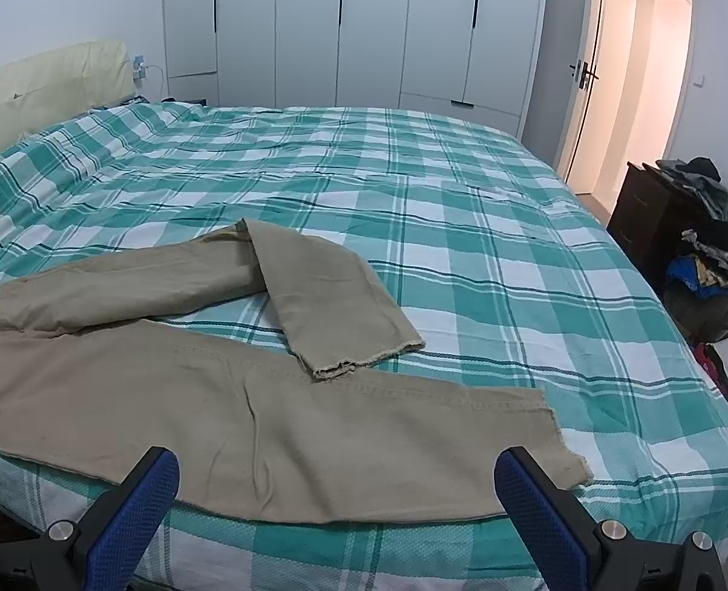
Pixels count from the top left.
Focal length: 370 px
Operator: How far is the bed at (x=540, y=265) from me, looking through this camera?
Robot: Around 0.654 meters.
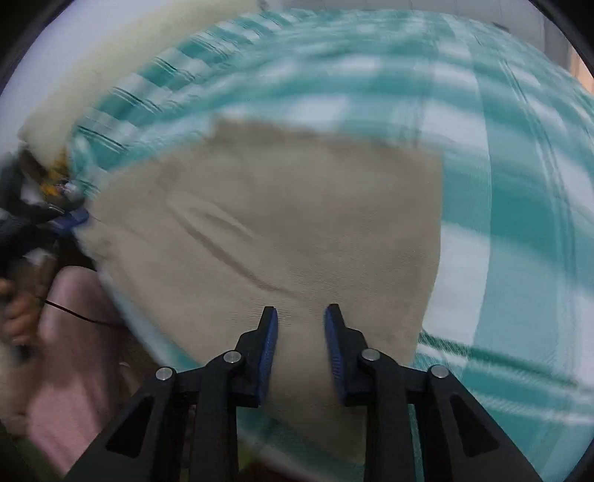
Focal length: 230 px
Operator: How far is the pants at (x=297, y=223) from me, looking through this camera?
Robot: Around 0.164 meters.
